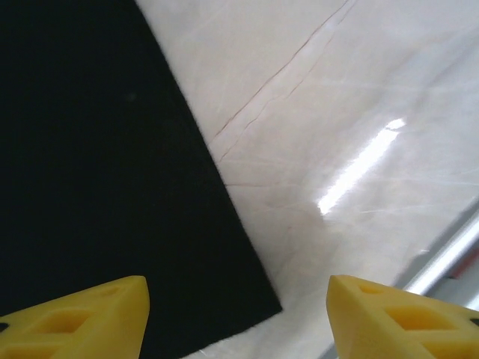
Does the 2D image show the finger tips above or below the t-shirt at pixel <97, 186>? The finger tips appear below the t-shirt at pixel <97, 186> in the 2D image.
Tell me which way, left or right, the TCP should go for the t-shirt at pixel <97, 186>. Left, no doubt.
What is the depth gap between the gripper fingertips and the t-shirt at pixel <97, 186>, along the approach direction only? That'd be 2.8 cm.
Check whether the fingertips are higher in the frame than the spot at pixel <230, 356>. Yes.
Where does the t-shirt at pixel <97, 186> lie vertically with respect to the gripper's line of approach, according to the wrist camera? Moving 2.3 cm up aligns it.
